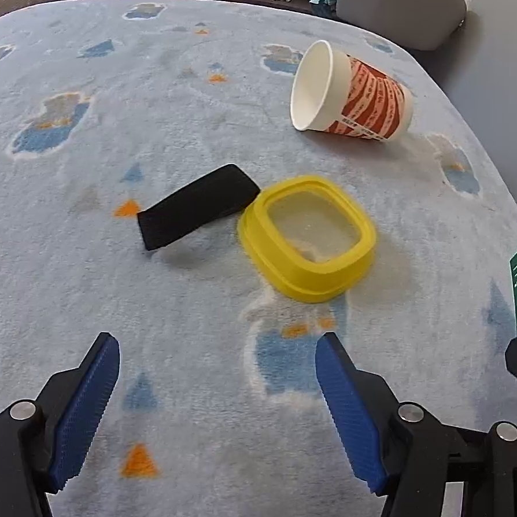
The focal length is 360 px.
**Measured horizontally, which side edge of the photo is a shorter distance from the red paper cup: left or right?
A: right B: left**
A

**Would a line sliding down from the top of the photo reach the red paper cup before the yellow lid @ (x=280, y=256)?
A: yes B: no**
A

**In a 1x2 grid whose cells are indexed by decreasing x, which cell contains the red paper cup, column 0 or column 1?
A: column 1 B: column 0**
B

